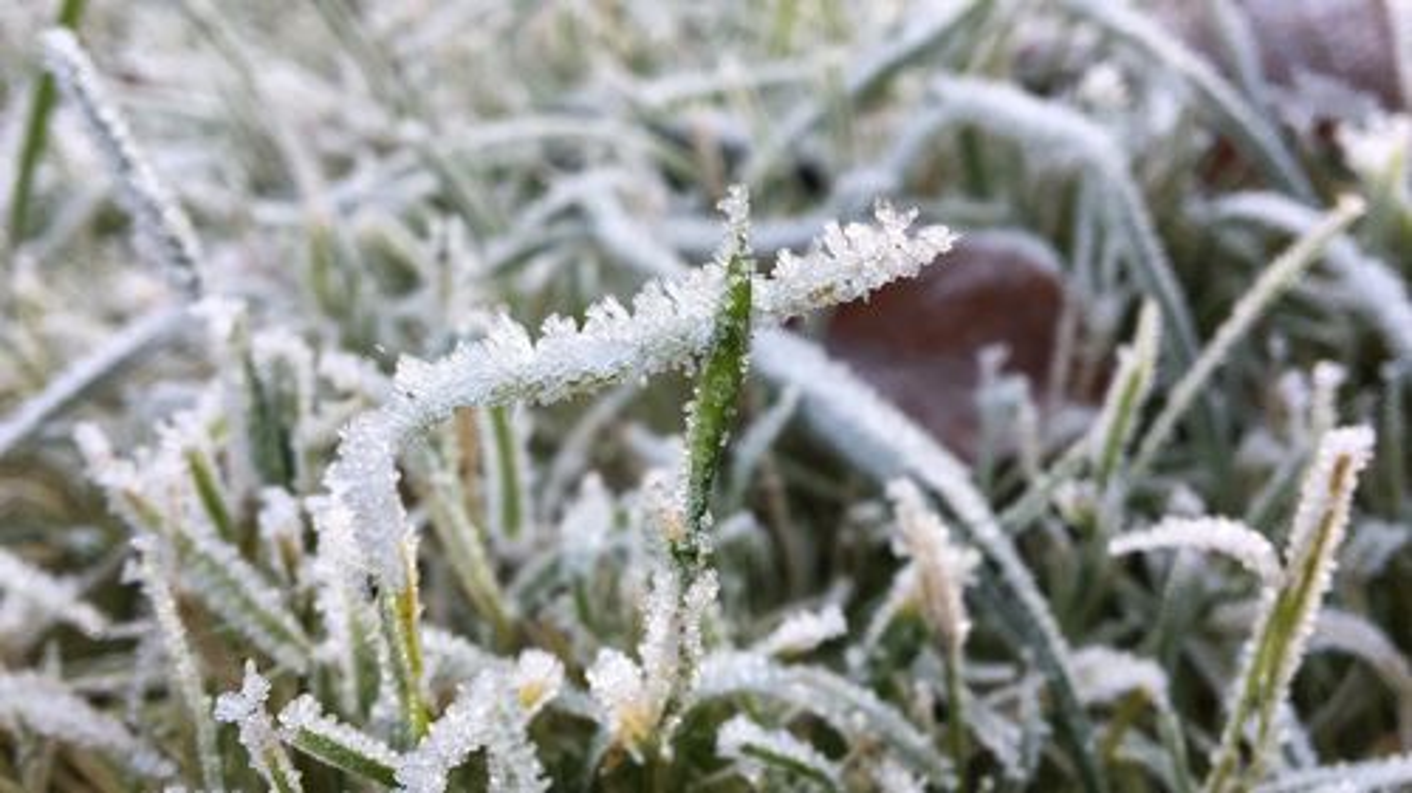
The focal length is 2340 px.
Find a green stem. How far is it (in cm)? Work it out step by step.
Pixel: (405, 653)
Edge pixels: (408, 565), (416, 740)
Size in the image = √((416 − 408)² + (740 − 565)²) = 175 px
True size ≈ 1.2 cm
Distance = focal length × true size / size in the image = 2340 × 1.2 / 175 = 16.0 cm
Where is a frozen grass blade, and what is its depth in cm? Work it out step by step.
Pixel: (953, 483)
Edge pixels: (778, 331), (1099, 788)
Size in the image = √((1099 − 778)² + (788 − 331)²) = 558 px
True size ≈ 5.0 cm
Distance = focal length × true size / size in the image = 2340 × 5.0 / 558 = 21.0 cm
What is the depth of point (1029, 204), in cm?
27.6
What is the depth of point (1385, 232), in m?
0.242
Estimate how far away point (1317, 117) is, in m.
0.279
